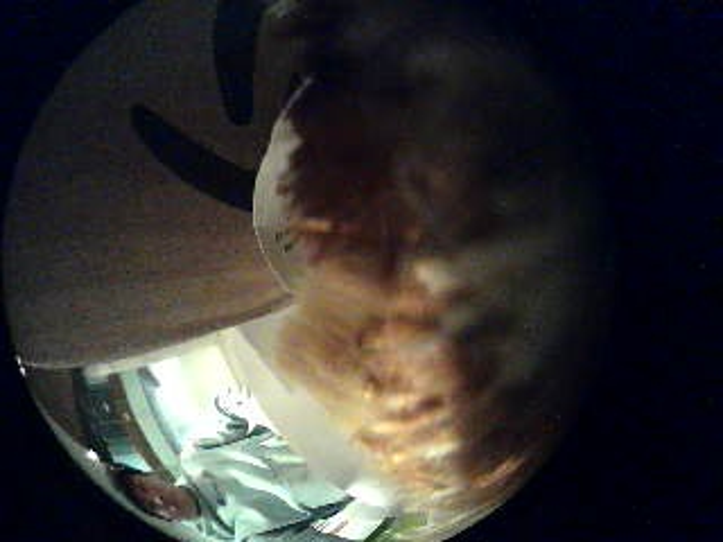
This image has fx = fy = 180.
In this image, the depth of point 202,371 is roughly 77.0 in.
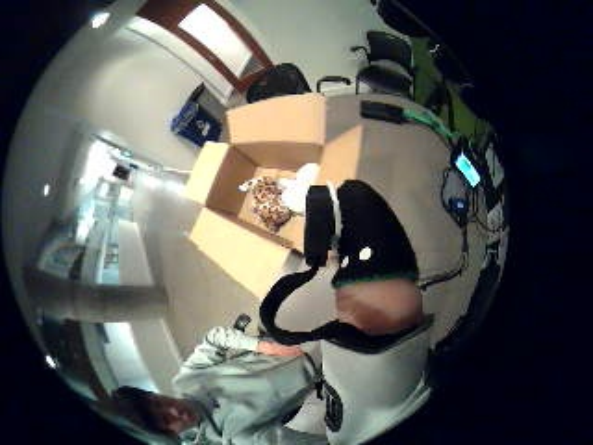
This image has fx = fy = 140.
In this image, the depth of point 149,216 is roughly 112.4 in.
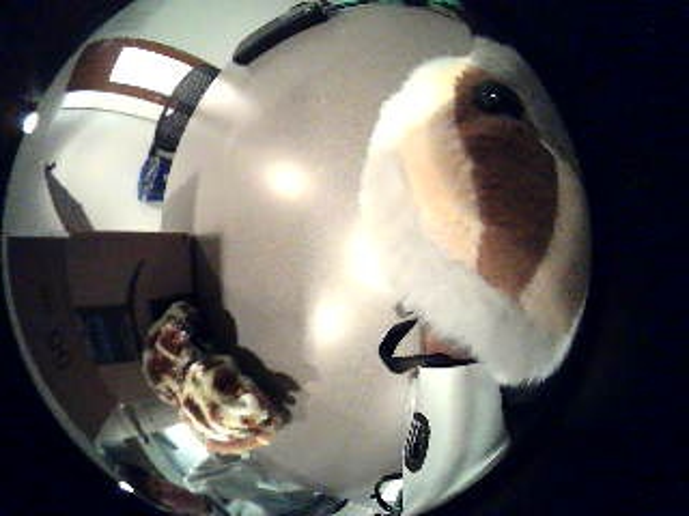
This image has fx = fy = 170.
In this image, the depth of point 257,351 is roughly 4.8 in.
